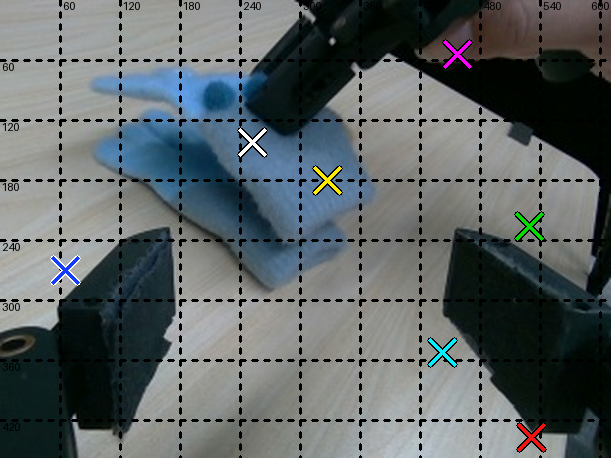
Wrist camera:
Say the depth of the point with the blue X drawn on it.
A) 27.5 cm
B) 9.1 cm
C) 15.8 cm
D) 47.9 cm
C
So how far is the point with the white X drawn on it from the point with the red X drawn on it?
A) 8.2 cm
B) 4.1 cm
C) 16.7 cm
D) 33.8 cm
C
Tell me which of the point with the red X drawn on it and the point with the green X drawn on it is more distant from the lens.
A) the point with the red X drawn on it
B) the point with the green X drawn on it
B
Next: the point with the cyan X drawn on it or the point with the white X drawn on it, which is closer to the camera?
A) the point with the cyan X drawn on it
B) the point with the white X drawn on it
B
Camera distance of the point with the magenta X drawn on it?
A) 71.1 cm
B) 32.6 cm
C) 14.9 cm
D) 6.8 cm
C
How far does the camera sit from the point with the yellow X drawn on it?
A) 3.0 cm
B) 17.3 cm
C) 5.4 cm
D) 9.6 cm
B
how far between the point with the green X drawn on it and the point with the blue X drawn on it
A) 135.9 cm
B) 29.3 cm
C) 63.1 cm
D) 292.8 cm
B
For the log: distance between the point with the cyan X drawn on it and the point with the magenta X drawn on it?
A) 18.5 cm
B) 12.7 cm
B
